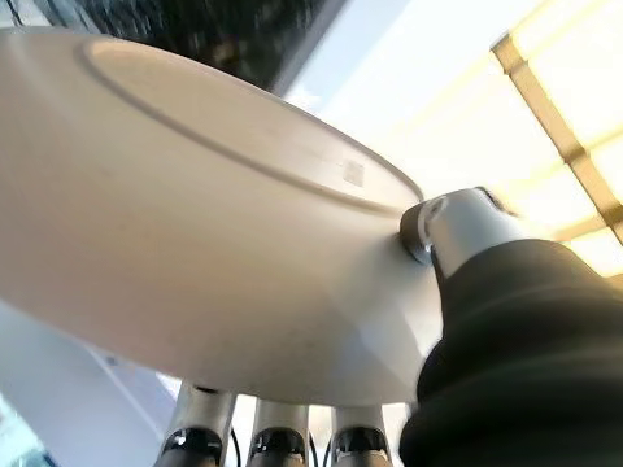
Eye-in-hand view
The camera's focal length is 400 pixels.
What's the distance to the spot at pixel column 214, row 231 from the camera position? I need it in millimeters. Roughly 89 millimeters.
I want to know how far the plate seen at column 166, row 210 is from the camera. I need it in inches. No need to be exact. Roughly 3 inches.
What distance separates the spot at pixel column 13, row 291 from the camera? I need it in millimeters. Roughly 81 millimeters.
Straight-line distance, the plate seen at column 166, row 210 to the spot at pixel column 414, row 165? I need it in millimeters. Roughly 919 millimeters.
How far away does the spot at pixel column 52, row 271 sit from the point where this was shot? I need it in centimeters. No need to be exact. Roughly 8 centimeters.
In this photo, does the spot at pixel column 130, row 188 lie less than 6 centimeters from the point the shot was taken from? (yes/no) No.
